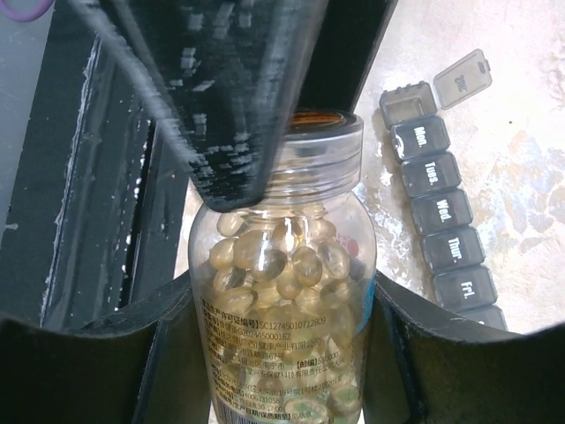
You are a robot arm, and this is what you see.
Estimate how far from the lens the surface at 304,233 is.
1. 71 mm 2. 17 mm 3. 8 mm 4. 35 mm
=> 1
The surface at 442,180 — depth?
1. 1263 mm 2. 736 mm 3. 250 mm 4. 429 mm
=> 3
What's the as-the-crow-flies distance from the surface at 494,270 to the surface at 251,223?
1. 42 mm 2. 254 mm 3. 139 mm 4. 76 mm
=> 2
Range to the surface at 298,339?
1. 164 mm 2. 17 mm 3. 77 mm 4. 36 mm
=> 3
